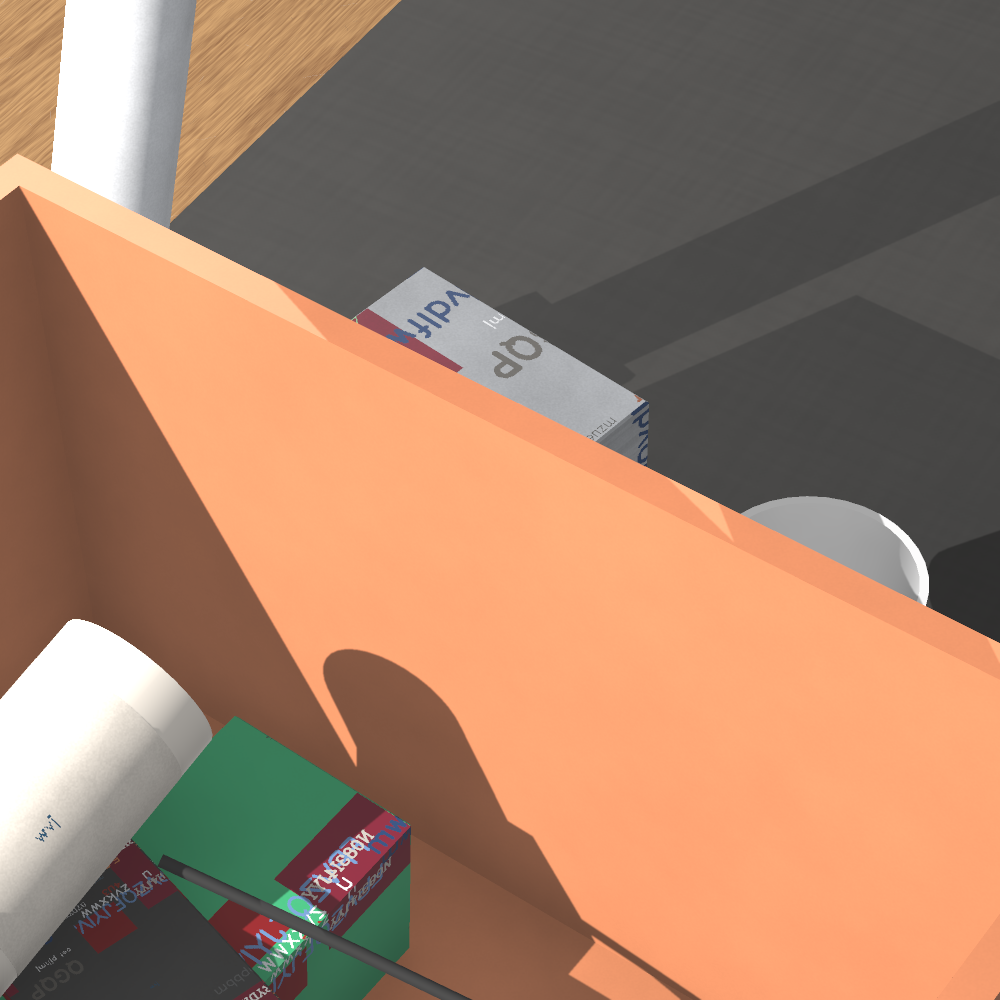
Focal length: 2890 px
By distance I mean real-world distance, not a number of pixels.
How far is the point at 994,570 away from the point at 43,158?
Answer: roughly 1587 millimetres
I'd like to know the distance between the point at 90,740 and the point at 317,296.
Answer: roughly 379 millimetres
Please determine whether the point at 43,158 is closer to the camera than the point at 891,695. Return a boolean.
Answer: false
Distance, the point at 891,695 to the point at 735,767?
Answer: roughly 79 millimetres
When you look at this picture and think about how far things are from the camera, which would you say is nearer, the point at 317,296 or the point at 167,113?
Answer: the point at 167,113
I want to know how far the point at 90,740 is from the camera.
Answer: roughly 834 millimetres
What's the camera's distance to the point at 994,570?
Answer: roughly 1068 millimetres
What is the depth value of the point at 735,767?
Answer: roughly 840 millimetres
